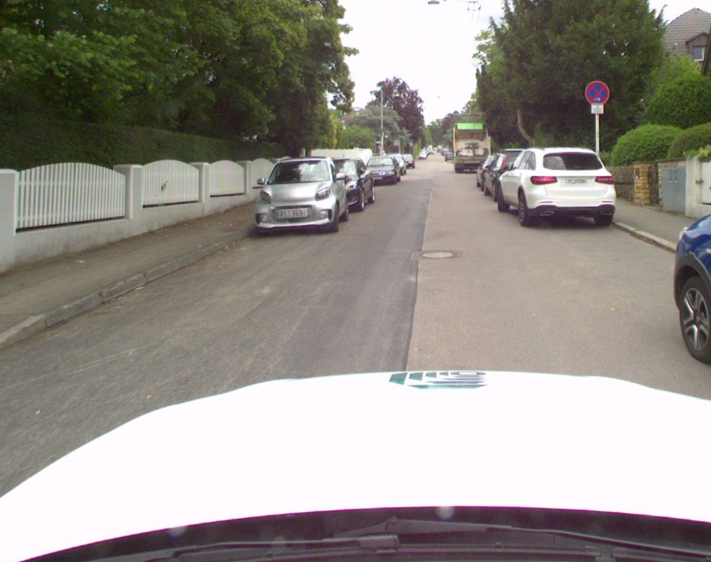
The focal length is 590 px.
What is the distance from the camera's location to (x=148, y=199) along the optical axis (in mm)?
12659

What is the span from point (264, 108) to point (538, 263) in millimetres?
12012

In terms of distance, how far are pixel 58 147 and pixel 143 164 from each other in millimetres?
2742

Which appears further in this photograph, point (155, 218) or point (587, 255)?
point (155, 218)

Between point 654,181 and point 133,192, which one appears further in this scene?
point 654,181

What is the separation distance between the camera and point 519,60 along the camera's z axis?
2458 cm

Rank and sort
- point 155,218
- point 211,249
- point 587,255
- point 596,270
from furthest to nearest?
1. point 155,218
2. point 211,249
3. point 587,255
4. point 596,270

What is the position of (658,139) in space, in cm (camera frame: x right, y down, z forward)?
(950, -421, 1699)

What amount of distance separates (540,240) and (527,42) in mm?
17727

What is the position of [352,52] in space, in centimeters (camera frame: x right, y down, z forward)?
(-11, -803, 2032)

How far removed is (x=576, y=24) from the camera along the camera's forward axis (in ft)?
70.7

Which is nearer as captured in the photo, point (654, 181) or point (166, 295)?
point (166, 295)

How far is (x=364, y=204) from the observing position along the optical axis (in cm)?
1637

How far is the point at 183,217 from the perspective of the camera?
14142mm

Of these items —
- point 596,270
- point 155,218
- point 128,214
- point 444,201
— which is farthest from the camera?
point 444,201

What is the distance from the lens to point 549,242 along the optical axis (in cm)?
973

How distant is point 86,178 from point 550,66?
768 inches

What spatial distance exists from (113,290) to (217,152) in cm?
1037

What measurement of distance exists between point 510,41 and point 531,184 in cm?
1593

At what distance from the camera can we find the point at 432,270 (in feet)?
25.0

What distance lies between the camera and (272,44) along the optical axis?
1513 centimetres

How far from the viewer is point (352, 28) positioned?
19286 mm

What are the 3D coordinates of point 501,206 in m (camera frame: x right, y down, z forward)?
(3.74, -1.80, 14.60)
